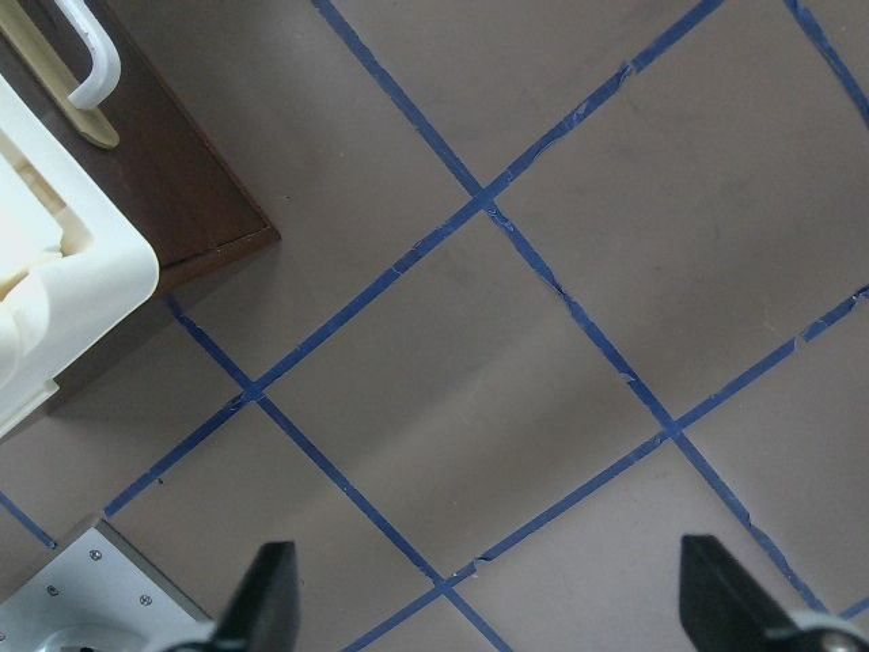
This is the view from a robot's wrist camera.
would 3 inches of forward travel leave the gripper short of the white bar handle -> Yes
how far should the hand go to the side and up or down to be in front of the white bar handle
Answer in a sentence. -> Move 6.8 inches to the left and 6.2 inches up.
